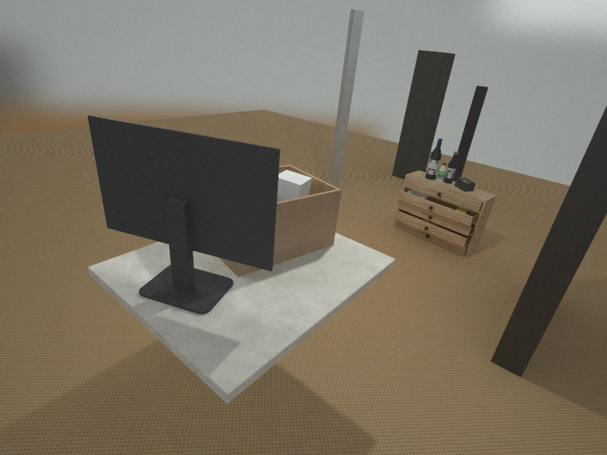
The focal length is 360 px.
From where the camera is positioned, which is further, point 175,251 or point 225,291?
point 225,291

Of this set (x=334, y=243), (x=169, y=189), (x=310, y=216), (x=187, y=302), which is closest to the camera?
(x=169, y=189)

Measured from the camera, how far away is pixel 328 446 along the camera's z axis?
1.285 metres

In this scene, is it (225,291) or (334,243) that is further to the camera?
(334,243)

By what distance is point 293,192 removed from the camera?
1.221 m

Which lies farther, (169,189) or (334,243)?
(334,243)

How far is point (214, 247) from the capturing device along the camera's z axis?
93.9 centimetres

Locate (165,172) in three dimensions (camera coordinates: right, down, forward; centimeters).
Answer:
(-33.9, -13.6, 88.8)

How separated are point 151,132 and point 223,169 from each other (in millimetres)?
198

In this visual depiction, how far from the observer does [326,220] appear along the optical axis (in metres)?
1.257

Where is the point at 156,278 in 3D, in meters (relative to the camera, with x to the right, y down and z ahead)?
(-0.427, 0.149, 1.048)

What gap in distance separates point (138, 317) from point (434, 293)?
1741 millimetres

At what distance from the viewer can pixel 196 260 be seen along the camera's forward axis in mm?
1168

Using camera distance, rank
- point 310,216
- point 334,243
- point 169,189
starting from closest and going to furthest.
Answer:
1. point 169,189
2. point 310,216
3. point 334,243

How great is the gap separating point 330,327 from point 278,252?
80.9 cm

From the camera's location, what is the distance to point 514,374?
165.9 centimetres

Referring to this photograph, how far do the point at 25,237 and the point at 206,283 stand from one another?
196.1 centimetres

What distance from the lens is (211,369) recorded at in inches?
31.23

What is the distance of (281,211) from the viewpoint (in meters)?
1.106

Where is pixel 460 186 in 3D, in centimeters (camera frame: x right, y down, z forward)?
(112.1, -29.4, 256.4)

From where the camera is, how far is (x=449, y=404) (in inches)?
58.49

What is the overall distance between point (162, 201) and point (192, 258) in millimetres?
168

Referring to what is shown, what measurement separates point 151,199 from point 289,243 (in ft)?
1.474
